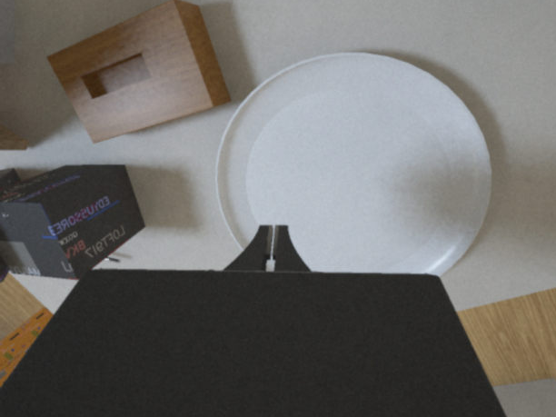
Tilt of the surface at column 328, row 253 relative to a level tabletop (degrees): 0°
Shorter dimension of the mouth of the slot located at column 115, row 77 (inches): 0.6 in
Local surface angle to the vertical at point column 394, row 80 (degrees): 66°
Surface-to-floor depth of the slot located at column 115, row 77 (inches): 0.3 in
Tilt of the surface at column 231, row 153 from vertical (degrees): 60°
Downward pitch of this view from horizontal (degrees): 59°
